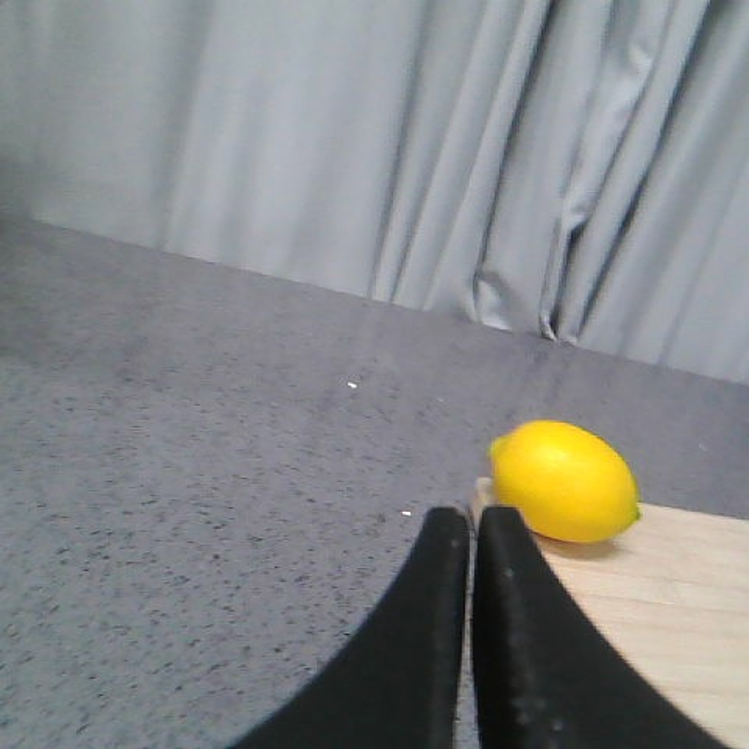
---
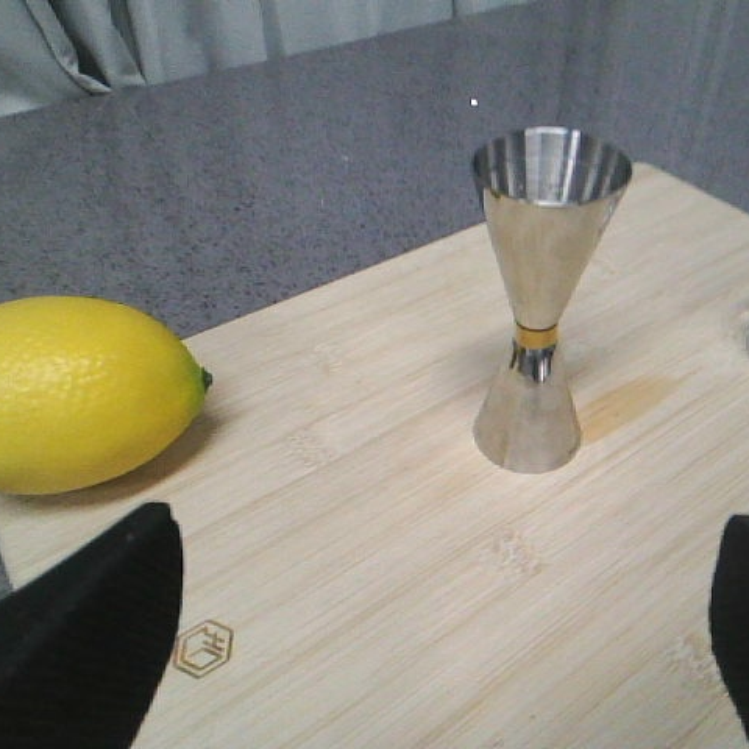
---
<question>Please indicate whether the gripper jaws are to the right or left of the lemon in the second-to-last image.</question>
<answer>left</answer>
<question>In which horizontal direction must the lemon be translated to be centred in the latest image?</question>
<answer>right</answer>
